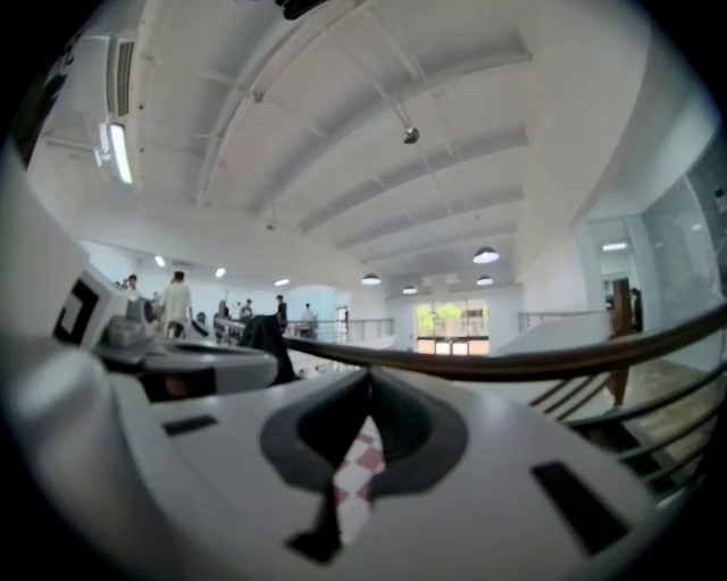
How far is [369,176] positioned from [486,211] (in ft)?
9.186

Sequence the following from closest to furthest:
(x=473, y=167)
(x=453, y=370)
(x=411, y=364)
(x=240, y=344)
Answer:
(x=453, y=370) → (x=411, y=364) → (x=240, y=344) → (x=473, y=167)

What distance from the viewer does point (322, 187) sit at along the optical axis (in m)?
3.058

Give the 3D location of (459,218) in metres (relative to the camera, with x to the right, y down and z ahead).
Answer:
(2.247, -1.635, 3.724)

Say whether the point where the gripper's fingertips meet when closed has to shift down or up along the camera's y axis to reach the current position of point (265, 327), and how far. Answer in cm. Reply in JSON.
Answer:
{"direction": "down", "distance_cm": 12.4}

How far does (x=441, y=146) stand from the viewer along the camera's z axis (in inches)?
86.59

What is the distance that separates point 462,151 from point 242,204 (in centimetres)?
446.0

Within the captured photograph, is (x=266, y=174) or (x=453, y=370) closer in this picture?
(x=453, y=370)

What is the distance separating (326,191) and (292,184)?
715 millimetres

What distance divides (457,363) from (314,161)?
2979mm

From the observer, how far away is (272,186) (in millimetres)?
2815

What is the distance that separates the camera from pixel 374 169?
275.7cm

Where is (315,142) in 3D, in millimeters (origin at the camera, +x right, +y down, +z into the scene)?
(-786, -2176, 2096)

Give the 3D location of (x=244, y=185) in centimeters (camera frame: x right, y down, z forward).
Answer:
(-231.1, -189.4, 256.3)

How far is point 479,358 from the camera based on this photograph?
374 millimetres

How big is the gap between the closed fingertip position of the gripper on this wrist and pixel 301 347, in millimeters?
814

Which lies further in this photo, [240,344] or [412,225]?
[412,225]

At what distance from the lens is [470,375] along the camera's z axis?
37.3 cm

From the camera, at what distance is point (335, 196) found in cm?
341.7

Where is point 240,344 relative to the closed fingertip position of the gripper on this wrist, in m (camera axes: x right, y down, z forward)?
(-0.706, 0.279, 0.702)

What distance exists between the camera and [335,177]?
2.842 meters

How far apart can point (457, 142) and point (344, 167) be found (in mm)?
1916

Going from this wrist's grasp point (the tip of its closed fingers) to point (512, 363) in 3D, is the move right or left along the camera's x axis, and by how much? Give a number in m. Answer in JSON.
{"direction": "right", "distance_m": 0.360}

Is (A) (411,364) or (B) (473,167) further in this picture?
(B) (473,167)

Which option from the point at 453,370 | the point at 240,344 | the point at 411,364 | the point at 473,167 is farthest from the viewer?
the point at 473,167

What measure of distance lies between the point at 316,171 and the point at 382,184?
1293 millimetres

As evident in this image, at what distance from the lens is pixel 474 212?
3.465 metres
